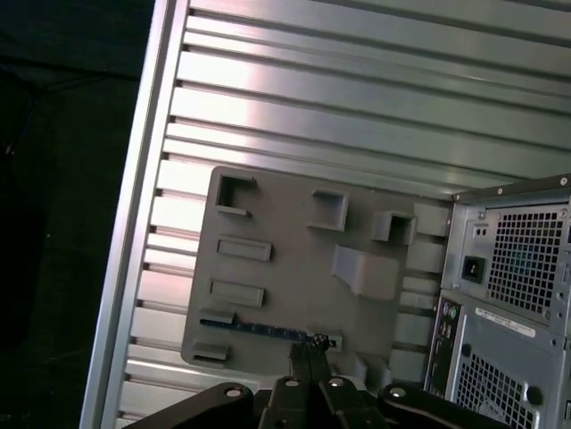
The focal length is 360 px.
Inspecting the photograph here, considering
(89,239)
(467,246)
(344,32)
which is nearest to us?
(467,246)

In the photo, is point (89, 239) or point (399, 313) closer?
point (399, 313)

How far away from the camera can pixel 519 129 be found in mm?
384

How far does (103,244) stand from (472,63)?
1.159 m

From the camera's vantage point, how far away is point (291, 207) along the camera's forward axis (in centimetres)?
37.2

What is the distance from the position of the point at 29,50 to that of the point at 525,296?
1535 mm

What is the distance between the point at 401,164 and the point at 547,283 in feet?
0.596

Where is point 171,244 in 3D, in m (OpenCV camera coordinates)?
(-0.120, 0.027, 0.377)

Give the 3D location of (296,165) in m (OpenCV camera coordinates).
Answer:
(0.013, -0.057, 0.377)

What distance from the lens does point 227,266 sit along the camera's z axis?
0.369 m

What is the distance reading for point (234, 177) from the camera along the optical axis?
0.334m

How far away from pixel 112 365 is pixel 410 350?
0.319 m

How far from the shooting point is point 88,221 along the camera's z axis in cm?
117.7

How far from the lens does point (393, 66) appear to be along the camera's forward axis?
0.382 m

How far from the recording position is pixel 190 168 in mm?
378

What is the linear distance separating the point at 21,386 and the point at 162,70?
1293 millimetres

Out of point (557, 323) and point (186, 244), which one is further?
point (186, 244)

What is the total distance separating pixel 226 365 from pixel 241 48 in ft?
1.105

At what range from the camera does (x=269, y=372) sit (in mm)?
369

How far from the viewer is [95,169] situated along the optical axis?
1.180 meters

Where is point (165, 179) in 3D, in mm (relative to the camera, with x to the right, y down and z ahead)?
(-127, -43, 377)

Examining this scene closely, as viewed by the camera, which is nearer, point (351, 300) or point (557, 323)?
point (557, 323)

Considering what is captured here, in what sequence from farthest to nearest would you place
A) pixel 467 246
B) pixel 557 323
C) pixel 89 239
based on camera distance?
pixel 89 239 → pixel 467 246 → pixel 557 323
